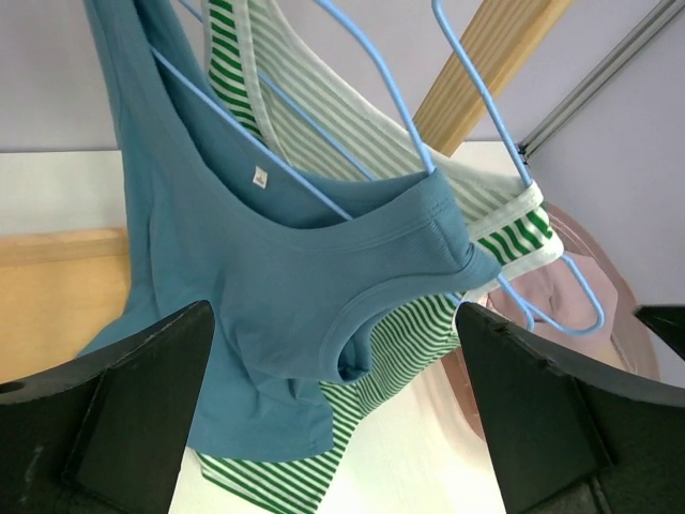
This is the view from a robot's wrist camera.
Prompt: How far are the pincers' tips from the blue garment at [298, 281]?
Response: 18.3 centimeters

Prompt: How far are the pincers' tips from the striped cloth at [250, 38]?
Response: 23.4 centimeters

